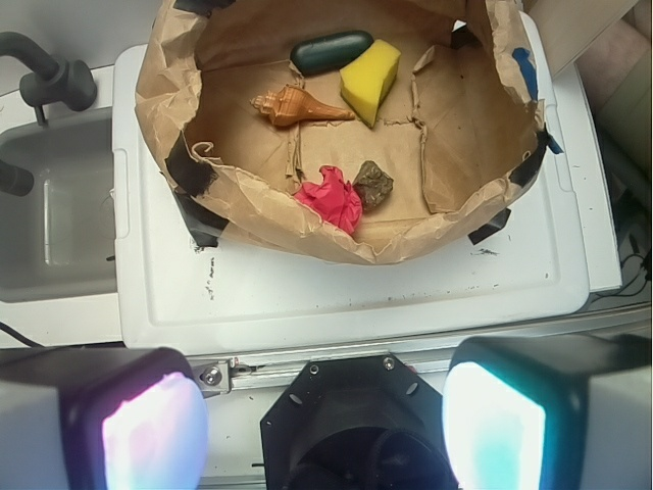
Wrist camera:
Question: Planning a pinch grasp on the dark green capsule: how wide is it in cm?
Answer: 2.9 cm

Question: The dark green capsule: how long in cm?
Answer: 7.2 cm

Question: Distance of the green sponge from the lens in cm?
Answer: 26.5 cm

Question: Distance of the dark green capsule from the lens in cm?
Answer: 28.4 cm

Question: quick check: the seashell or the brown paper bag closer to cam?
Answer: the brown paper bag

